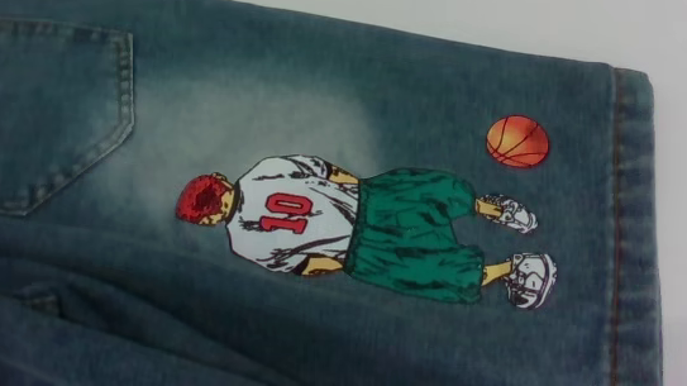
<question>If you stood behind the lens, would the orange ball near (x=518, y=144) be on your right compared to the cartoon player near (x=299, y=215)?</question>
<answer>Yes.</answer>
<question>If you scatter-plot the objects' pixel coordinates on matplotlib's default y-up axes without inverting them, which of the cartoon player near (x=299, y=215) or the orange ball near (x=518, y=144) is plotted higher?</question>
<answer>The cartoon player.</answer>
<question>Would pushing the orange ball near (x=518, y=144) away from the back pocket near (x=14, y=104) send it rightward in this image?</question>
<answer>Yes.</answer>
<question>In a top-to-bottom list of what's in the photo, would the cartoon player near (x=299, y=215) be placed ahead of the orange ball near (x=518, y=144)?</question>
<answer>No.</answer>
<question>Measured horizontally, which side edge of the photo is a shorter distance from the back pocket near (x=14, y=104): right or left?</question>
<answer>Left.</answer>
